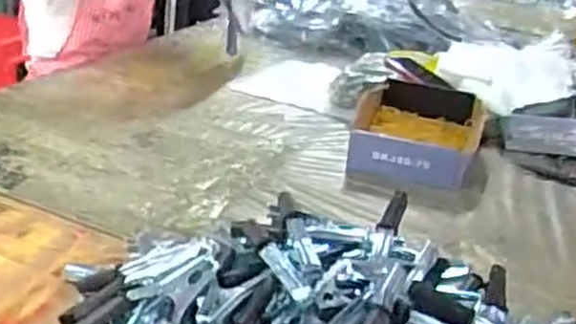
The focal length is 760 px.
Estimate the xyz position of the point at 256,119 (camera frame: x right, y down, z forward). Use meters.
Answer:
(-0.062, -0.082, 1.482)

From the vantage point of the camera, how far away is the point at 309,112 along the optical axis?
60.96 inches

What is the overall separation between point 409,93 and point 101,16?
0.783m

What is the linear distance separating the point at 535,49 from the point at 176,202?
43.25 inches

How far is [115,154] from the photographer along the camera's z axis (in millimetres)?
1270

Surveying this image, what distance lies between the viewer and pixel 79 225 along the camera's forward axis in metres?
1.061

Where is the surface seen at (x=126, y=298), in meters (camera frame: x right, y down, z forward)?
(-0.158, 0.134, 0.747)

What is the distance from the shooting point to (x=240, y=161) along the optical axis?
1.289m

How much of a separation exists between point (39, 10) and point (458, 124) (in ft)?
3.430

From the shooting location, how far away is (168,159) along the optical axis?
50.03 inches

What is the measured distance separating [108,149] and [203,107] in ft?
0.850

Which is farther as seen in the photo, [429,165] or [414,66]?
[414,66]

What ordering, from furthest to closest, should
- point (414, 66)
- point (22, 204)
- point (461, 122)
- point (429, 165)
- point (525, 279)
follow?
point (414, 66)
point (461, 122)
point (429, 165)
point (22, 204)
point (525, 279)

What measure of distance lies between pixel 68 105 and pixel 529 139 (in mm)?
874

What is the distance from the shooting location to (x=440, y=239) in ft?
3.631

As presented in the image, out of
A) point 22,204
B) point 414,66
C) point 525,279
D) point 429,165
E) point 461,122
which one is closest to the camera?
point 525,279

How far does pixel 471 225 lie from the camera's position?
115.4 cm

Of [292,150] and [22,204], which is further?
[292,150]

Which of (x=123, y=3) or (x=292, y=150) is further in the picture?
(x=123, y=3)

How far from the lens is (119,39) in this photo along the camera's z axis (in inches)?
73.96

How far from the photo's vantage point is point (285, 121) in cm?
149.1

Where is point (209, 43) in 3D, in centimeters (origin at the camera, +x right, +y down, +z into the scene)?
(-20.4, -30.9, 198.0)

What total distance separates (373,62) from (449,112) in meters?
0.257
